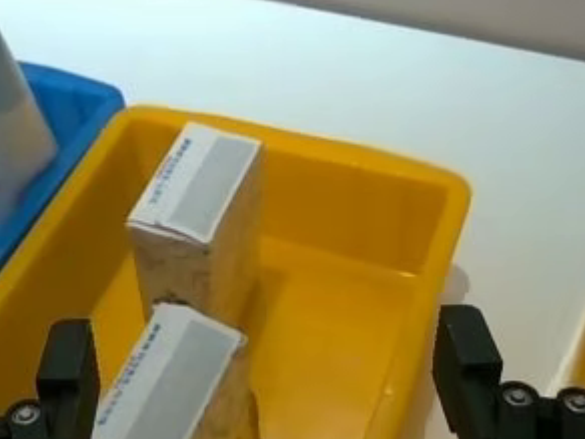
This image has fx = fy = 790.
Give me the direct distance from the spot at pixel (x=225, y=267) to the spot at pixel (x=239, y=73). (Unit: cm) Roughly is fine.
22 cm.
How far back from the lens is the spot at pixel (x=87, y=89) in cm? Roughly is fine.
41 cm.
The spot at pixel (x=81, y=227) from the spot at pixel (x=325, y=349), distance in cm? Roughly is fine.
13 cm.
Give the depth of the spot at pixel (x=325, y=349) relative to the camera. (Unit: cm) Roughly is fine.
38 cm.
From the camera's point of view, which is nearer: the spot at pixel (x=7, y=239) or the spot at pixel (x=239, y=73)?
The spot at pixel (x=7, y=239).
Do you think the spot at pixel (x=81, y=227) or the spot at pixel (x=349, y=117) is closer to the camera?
The spot at pixel (x=81, y=227).
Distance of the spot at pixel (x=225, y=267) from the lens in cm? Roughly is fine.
33 cm.
